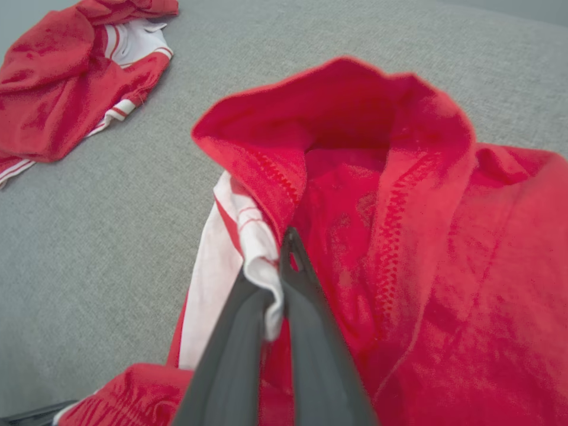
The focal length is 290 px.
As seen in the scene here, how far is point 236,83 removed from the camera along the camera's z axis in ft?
0.762

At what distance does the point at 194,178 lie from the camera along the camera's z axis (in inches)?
7.79

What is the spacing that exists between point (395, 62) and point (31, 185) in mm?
315

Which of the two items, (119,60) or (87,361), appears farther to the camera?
(119,60)

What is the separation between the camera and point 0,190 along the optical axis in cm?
25.3

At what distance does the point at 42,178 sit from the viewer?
0.241 meters

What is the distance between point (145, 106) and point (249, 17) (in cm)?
13.6

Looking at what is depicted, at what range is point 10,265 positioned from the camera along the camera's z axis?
213 mm

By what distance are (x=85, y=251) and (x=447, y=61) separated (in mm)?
283

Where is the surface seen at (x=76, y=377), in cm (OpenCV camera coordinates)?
(-12.4, 9.9, 16.4)

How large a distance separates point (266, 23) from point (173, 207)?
0.199 metres

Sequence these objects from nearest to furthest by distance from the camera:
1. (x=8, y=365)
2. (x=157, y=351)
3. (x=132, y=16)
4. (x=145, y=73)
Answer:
1. (x=157, y=351)
2. (x=8, y=365)
3. (x=145, y=73)
4. (x=132, y=16)

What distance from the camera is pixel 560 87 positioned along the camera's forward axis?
178mm

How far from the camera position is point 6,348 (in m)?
0.189

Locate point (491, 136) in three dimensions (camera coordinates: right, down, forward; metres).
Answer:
(0.116, -0.043, 0.168)

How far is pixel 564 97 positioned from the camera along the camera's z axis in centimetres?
17.4

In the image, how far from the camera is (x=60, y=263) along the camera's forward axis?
0.198 meters

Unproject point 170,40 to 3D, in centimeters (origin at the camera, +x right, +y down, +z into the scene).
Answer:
(-11.6, -17.7, 28.9)

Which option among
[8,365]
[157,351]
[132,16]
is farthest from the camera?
[132,16]

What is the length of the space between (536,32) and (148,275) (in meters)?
0.314

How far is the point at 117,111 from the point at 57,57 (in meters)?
0.076

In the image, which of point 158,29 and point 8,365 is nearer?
point 8,365

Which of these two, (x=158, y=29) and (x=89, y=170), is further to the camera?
(x=158, y=29)
